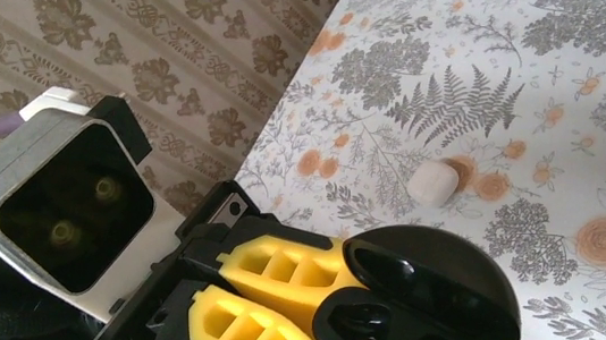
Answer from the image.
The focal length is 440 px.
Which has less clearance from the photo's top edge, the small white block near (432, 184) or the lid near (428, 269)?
the small white block

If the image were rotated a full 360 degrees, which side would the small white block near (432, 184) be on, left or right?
right

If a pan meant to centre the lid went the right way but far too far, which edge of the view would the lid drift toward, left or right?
left

